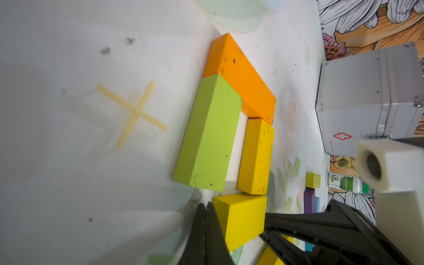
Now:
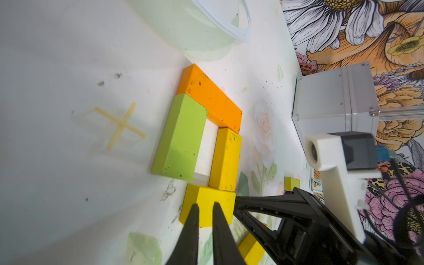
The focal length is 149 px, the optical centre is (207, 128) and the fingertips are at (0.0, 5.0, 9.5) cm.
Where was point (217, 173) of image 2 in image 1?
[248, 174]
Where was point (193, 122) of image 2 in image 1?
[226, 113]
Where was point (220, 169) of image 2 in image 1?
[253, 169]
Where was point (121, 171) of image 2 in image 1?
[135, 179]
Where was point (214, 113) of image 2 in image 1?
[249, 101]
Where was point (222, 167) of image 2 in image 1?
[255, 167]
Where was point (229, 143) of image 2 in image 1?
[263, 138]
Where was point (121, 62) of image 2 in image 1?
[134, 22]
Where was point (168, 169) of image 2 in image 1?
[197, 176]
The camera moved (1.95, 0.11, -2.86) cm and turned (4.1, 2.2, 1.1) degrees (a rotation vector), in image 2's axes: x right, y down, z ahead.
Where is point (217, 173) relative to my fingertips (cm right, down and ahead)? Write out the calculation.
Match in image 1: (248, 174)
Lens distortion: small
With the camera's turn undone = (248, 174) rotated by (-4.1, -2.2, -1.1) degrees = (244, 185)
Disparity in x = 244 - 217 = 27 px
Pixels from centre = 244 - 207 = 37 px
Depth = (focal length * move right - pixels from centre * move ahead) / disparity = (149 * 1.95 - 37 * (-2.86)) / 27 = (290.55 - (-105.82)) / 27 = 396.37 / 27 = 14.7 cm
Right of the camera ≈ 1.0 cm
Down from the camera ≈ 4.2 cm
Offset = (right, down, depth) - fingertips = (1.0, 4.2, 14.7) - (0.0, 5.0, 9.5) = (1.0, -0.8, 5.2) cm
Would closing now pinch that exact spot? no
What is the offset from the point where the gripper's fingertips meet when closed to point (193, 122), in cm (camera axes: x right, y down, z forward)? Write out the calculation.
Match in image 1: (226, 113)
Lens distortion: small
With the camera's turn undone = (226, 113) rotated by (-4.1, -2.2, -1.1) degrees = (220, 123)
Disparity in x = 220 - 193 = 27 px
Pixels from centre = 220 - 207 = 13 px
Depth = (focal length * move right - pixels from centre * move ahead) / disparity = (149 * 1.95 - 13 * (-2.86)) / 27 = (290.55 - (-37.18)) / 27 = 327.73 / 27 = 12.1 cm
Right of the camera = (x - centre x) * depth / focal length = (193 - 207) * 12.1 / 149 = -1.1 cm
Down from the camera = (y - centre y) * depth / focal length = (122 - 128) * 12.1 / 149 = -0.5 cm
Offset = (right, down, depth) - fingertips = (-1.1, -0.5, 12.1) - (0.0, 5.0, 9.5) = (-1.1, -5.5, 2.6) cm
Would closing now pinch that exact spot? no
